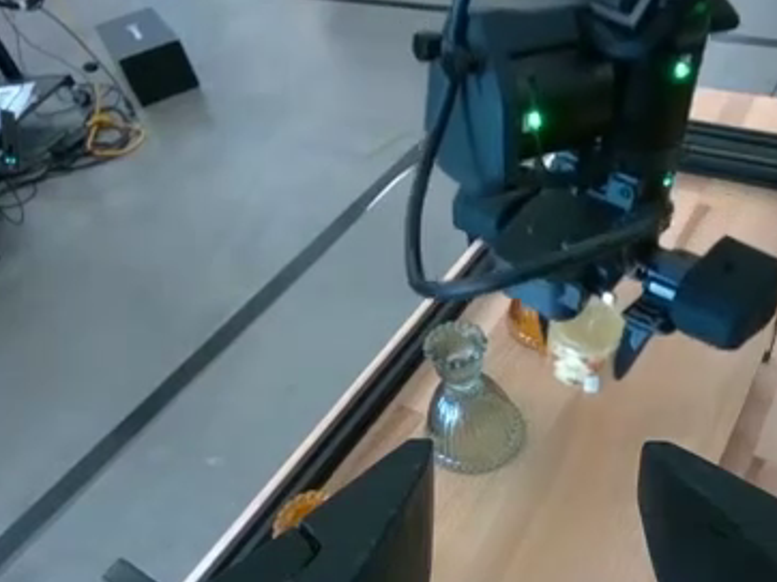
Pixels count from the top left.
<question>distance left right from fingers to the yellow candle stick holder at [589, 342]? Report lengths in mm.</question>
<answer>Best guess: 57 millimeters right.</answer>
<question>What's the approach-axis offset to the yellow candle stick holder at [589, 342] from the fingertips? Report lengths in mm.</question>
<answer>299 millimeters along the approach axis.</answer>
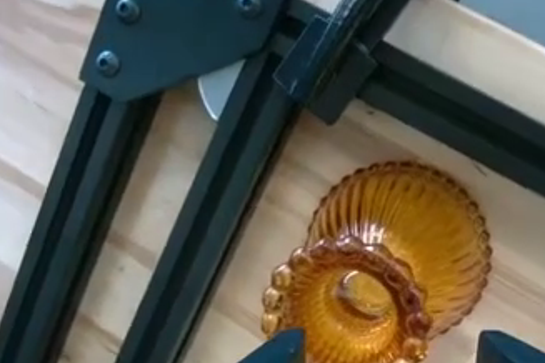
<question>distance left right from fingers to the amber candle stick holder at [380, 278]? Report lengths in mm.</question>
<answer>Best guess: 2 millimeters left.</answer>
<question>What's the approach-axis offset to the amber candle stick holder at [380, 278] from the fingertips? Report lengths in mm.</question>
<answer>16 millimeters along the approach axis.</answer>
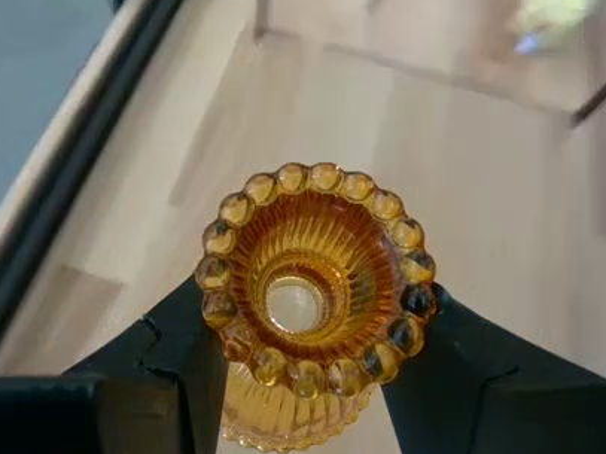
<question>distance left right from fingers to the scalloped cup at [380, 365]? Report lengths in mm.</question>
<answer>Best guess: 9 millimeters right.</answer>
